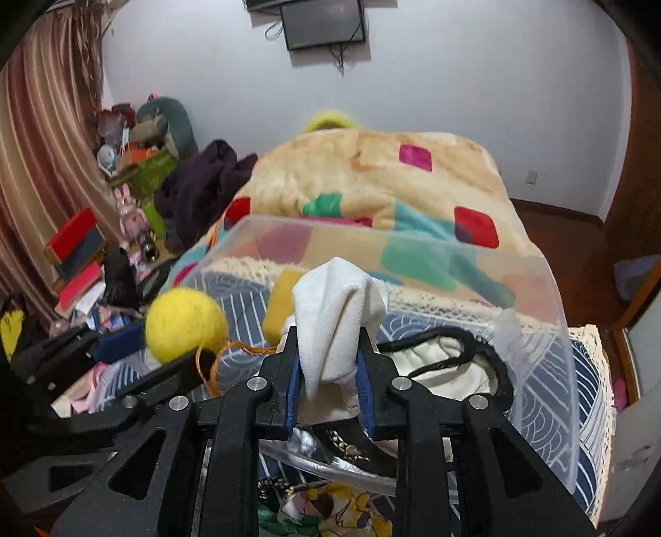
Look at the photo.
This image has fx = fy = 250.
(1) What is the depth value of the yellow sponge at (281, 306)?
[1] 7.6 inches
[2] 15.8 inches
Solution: [1] 7.6 inches
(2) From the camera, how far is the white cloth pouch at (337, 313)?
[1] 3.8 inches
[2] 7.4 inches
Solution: [1] 3.8 inches
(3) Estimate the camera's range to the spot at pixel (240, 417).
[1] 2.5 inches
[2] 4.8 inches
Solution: [1] 2.5 inches
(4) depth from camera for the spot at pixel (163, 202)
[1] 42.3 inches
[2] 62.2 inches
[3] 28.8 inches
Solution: [3] 28.8 inches
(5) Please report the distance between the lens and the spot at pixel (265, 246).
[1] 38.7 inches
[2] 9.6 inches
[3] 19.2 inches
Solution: [2] 9.6 inches
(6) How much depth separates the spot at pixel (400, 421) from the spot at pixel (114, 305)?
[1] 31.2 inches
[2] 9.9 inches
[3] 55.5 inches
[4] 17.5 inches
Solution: [4] 17.5 inches
